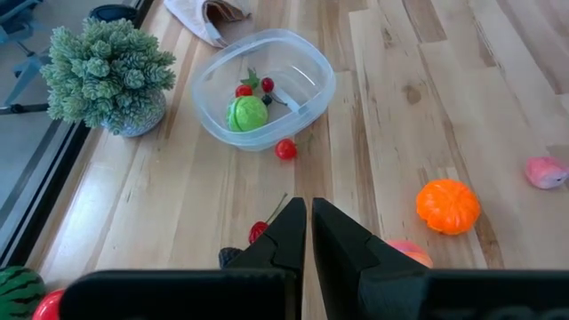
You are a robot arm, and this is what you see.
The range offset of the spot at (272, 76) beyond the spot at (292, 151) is 9.3cm.
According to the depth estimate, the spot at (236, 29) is 51.8cm from the camera.
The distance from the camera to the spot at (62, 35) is 32.2cm.
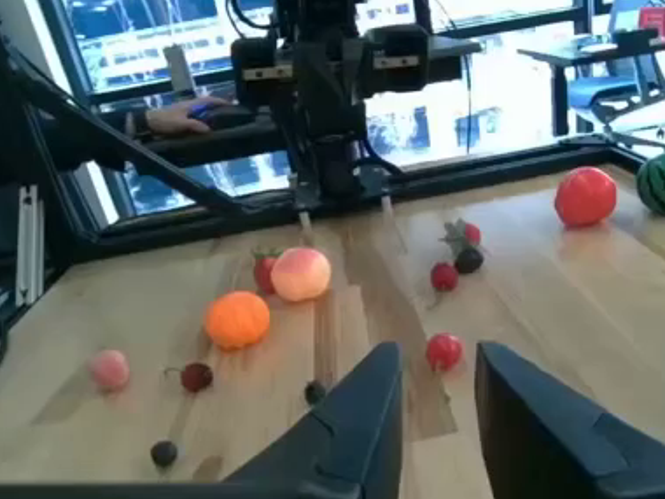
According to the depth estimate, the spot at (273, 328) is 48.2cm from the camera.
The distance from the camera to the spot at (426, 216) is 68.8cm.
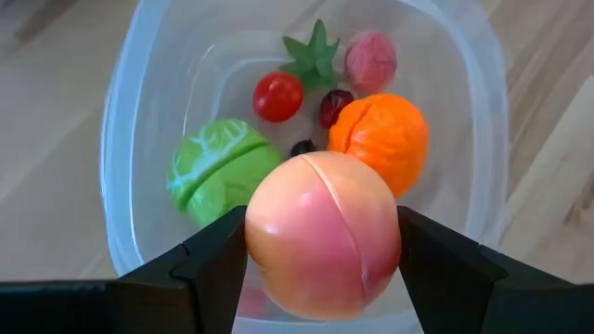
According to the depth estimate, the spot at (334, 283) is 8.3cm from the camera.
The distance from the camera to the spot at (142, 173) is 15.6cm.
